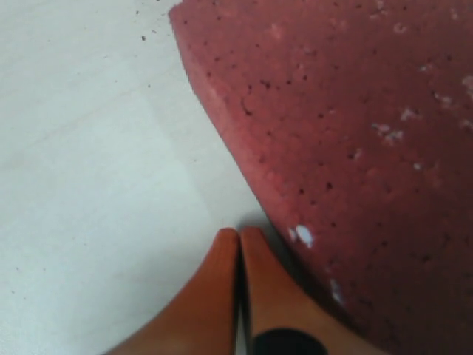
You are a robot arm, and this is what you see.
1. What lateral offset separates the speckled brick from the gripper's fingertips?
right: 25 mm
